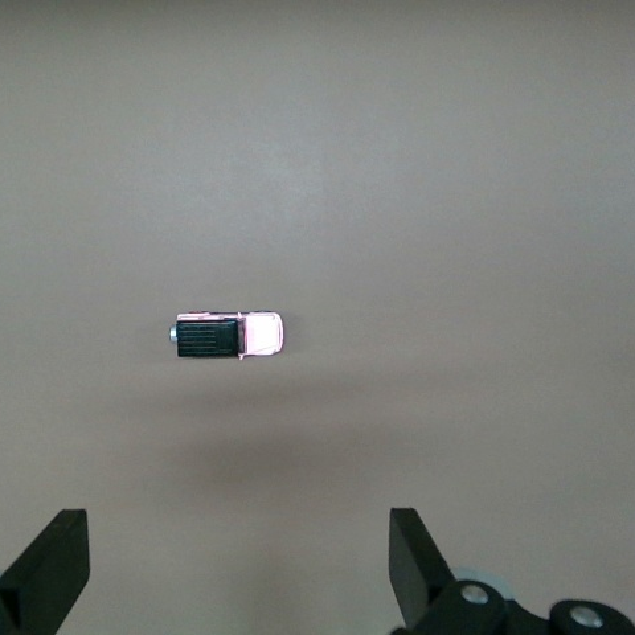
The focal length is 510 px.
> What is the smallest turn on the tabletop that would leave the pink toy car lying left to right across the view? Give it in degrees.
1
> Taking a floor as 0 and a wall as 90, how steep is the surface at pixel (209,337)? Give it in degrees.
2
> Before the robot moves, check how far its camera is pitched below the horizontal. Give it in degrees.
82
